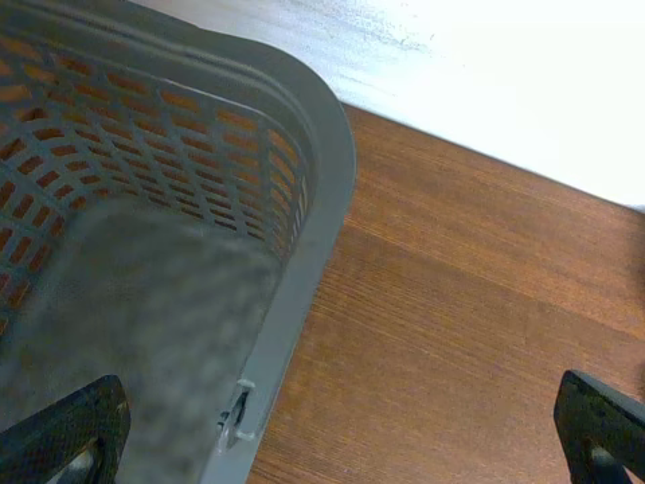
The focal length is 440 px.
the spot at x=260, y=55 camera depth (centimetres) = 22.7
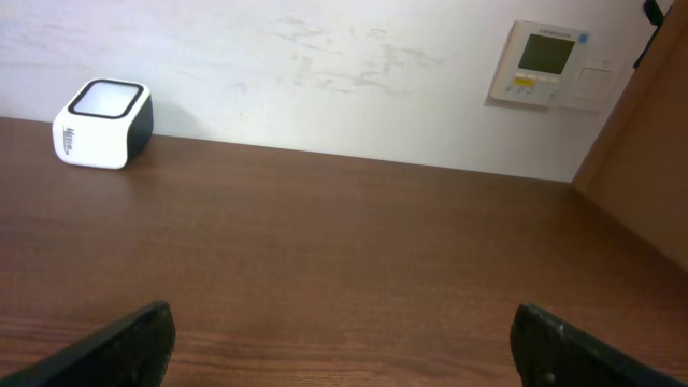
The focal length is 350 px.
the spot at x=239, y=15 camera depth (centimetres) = 52.0
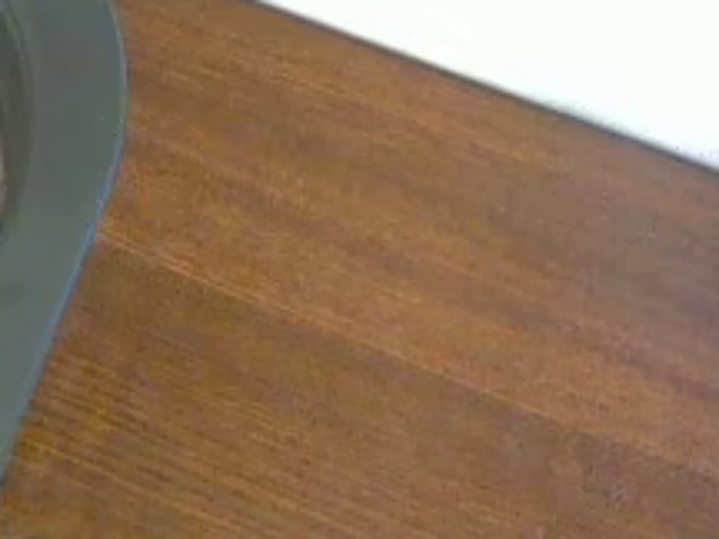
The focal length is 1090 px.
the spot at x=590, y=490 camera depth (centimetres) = 51.2
